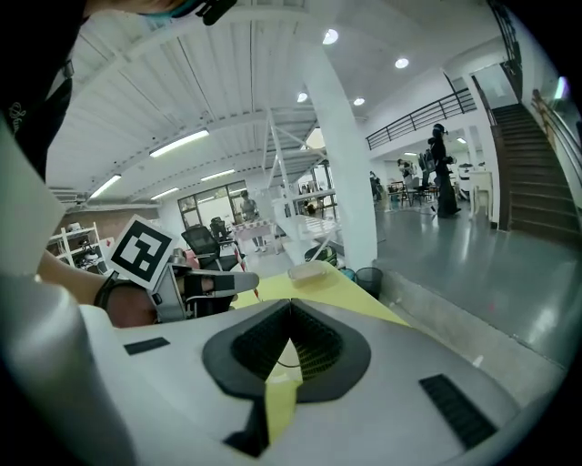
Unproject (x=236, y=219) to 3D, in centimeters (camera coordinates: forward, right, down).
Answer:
(535.9, -217.0, -49.4)

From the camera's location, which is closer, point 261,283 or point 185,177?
point 261,283

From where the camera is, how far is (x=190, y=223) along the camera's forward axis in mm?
5072

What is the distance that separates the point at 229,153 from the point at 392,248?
4.58 meters

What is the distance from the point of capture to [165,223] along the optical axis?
191.02 inches

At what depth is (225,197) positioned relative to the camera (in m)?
5.10

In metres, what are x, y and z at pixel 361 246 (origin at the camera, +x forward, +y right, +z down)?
(1.176, 0.653, 0.131)

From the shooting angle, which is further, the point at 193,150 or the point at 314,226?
the point at 193,150

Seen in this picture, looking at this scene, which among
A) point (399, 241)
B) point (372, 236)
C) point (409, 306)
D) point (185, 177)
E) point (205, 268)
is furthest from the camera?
point (185, 177)

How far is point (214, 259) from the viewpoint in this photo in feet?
6.02

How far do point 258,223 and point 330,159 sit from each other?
74.85 inches

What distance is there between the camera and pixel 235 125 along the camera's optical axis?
2.12 metres

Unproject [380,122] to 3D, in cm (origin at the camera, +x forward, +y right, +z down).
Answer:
(467.2, 417.4, -507.3)

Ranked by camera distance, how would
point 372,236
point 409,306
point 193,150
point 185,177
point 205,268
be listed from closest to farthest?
1. point 409,306
2. point 372,236
3. point 205,268
4. point 193,150
5. point 185,177

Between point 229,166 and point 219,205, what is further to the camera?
point 219,205

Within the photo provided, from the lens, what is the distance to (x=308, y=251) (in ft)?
5.12

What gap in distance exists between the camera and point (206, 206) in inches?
198.96

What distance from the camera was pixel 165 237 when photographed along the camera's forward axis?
0.12 meters

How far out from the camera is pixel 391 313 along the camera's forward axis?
289 millimetres

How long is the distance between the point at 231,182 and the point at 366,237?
5.33 meters

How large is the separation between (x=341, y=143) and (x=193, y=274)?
1267 mm

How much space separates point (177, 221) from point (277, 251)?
5.08m

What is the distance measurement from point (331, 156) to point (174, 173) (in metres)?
5.04
